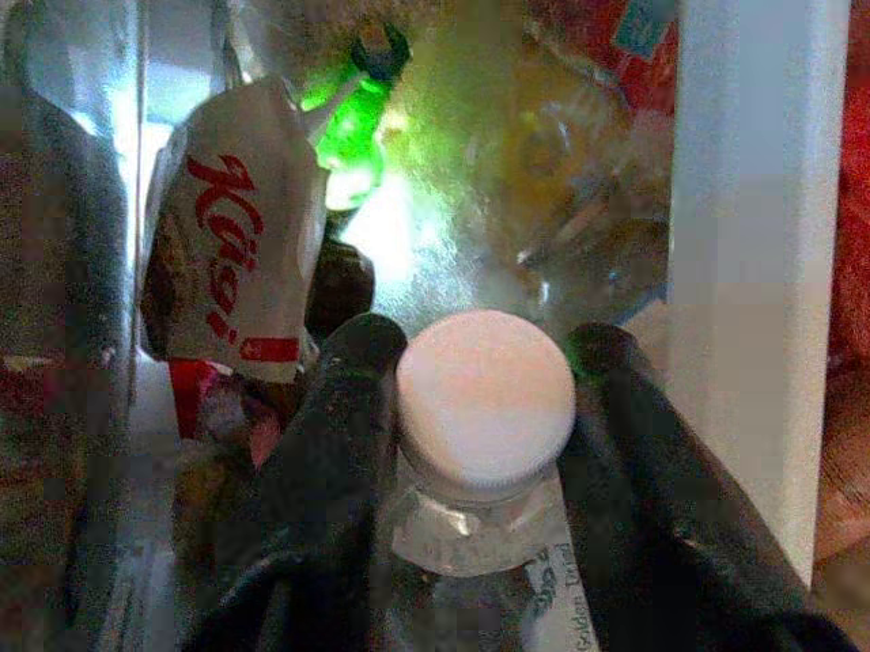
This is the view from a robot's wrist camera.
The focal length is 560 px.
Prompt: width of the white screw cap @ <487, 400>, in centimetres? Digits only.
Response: 2.6

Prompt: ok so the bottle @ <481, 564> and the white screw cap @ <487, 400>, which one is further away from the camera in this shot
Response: bottle

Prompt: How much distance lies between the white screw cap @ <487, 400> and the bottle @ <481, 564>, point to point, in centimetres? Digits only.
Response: 4.8

